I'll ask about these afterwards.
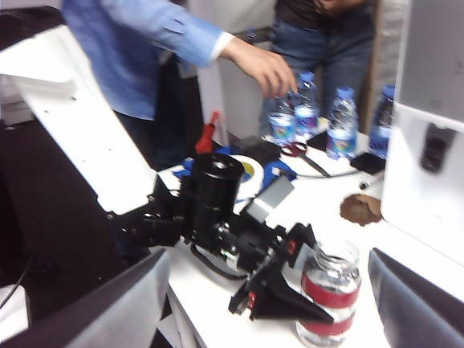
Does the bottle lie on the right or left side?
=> Right.
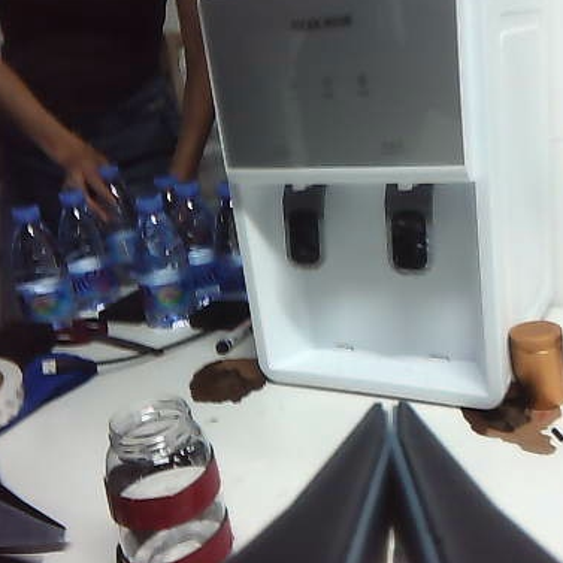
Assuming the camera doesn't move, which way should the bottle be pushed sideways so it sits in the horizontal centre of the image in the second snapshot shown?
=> Right.
